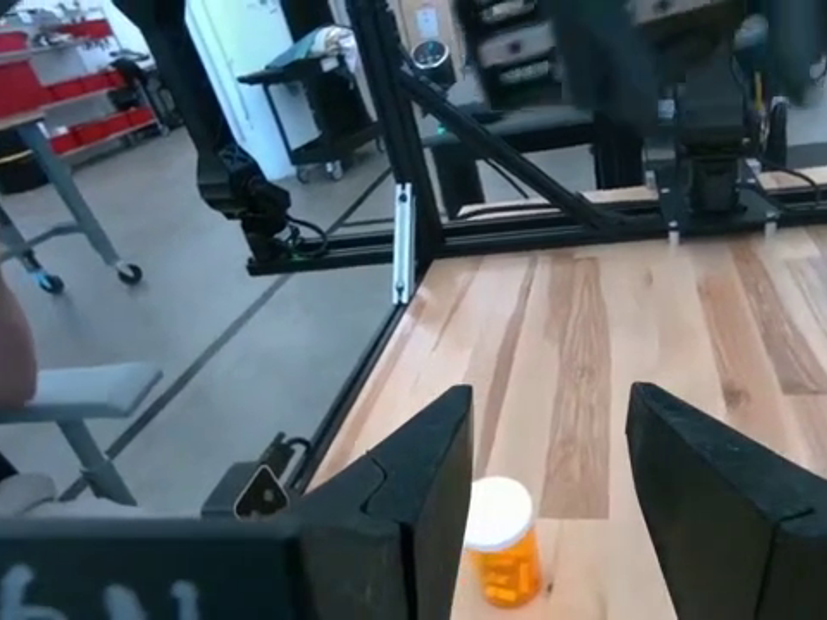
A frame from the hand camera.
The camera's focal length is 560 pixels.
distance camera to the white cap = 0.303 m.
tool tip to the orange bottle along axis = 0.133 m.
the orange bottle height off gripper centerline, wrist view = 0.159 m down.
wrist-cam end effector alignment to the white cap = 0.009 m to the left, 0.149 m down.
